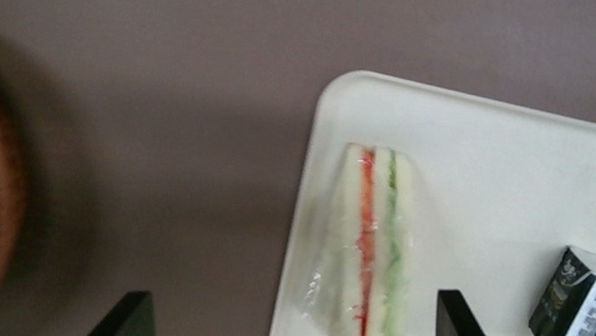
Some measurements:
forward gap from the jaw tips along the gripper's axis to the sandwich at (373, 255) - 190mm
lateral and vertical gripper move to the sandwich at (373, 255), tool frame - 28mm right; 69mm down
